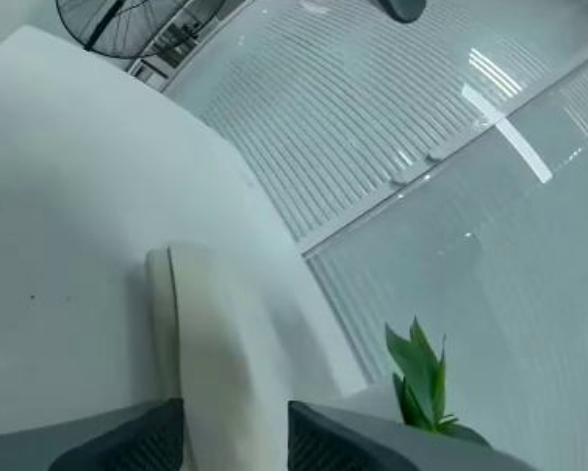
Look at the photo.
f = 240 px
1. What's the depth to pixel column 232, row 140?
About 29.9 inches
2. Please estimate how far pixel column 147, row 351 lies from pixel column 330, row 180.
About 21.8 inches
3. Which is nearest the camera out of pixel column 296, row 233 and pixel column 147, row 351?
Pixel column 147, row 351
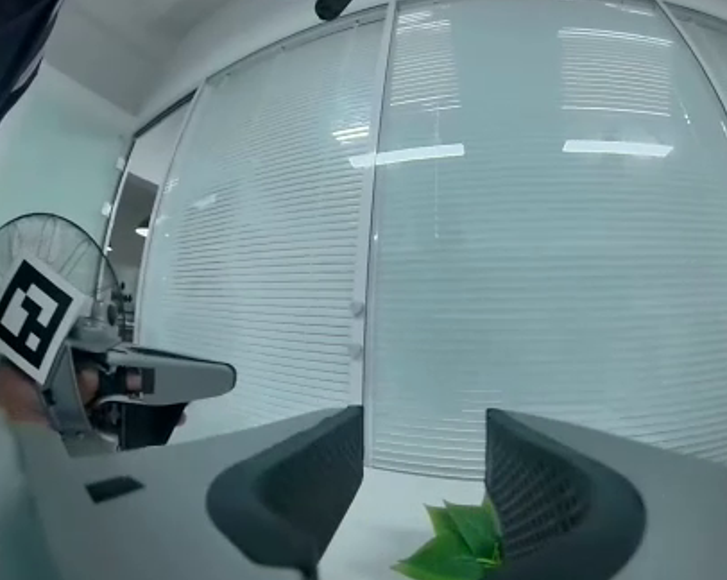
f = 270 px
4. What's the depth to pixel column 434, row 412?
About 21.4 inches
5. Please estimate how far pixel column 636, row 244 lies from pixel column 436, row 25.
About 36.8 inches
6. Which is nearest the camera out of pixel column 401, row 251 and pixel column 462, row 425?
Pixel column 462, row 425
